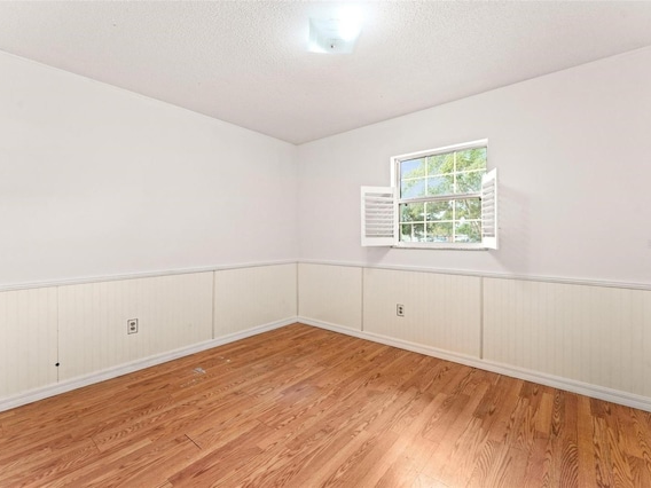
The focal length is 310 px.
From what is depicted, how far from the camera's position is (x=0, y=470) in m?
1.56

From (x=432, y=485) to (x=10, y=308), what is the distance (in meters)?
2.91

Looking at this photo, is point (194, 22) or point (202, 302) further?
point (202, 302)

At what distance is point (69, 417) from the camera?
6.64 feet

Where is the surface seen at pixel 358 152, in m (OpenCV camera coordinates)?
(0.39, -1.10, 3.73)

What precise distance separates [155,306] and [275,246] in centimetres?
163

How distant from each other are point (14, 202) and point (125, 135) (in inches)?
37.9

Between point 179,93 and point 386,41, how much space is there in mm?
1866

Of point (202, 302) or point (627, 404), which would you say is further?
point (202, 302)

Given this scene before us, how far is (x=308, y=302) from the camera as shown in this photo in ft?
13.8

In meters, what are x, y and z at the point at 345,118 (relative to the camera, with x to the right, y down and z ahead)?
(0.22, -1.39, 3.41)

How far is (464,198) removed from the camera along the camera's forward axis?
9.86ft

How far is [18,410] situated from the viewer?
2101mm

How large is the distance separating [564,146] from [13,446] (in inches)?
166

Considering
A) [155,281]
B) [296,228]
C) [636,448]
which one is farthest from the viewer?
[296,228]

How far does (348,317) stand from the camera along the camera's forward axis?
3.79m

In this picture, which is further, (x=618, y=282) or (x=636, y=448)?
(x=618, y=282)

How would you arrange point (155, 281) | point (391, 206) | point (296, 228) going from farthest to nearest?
point (296, 228), point (391, 206), point (155, 281)

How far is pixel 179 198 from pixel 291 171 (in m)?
1.69

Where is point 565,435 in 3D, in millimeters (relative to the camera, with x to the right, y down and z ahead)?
(1446, 1158, 1873)

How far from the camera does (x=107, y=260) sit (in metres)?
2.61

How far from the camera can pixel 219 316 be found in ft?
11.1

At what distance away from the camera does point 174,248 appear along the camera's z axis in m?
3.06
